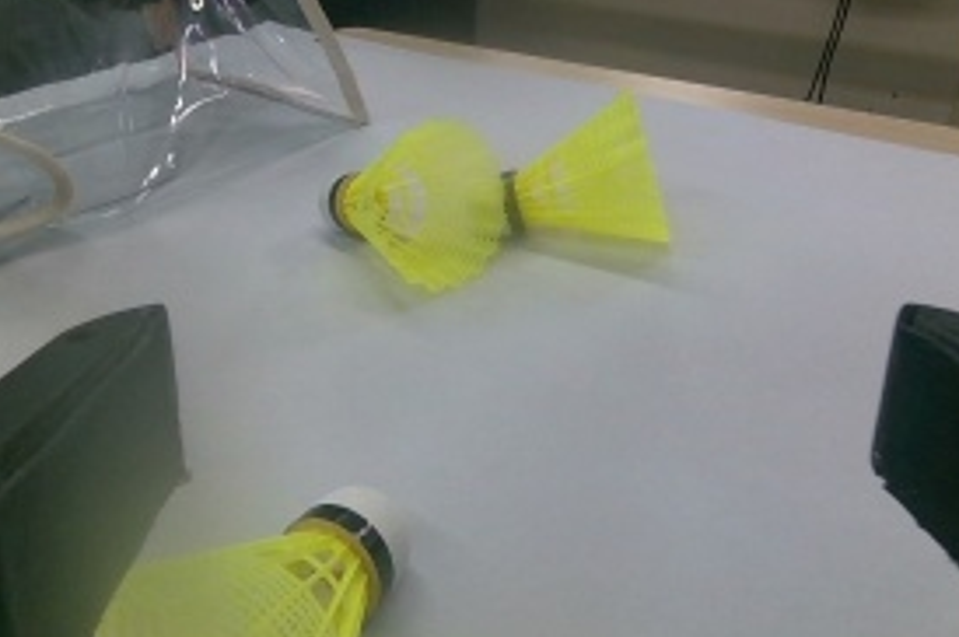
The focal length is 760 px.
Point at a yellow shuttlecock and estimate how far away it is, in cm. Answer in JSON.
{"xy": [418, 204], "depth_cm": 30.0}
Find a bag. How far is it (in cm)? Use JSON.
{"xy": [43, 29], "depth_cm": 33.1}
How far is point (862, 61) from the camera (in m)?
1.377
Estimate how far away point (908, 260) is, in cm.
29.5
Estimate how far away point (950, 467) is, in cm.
8.0
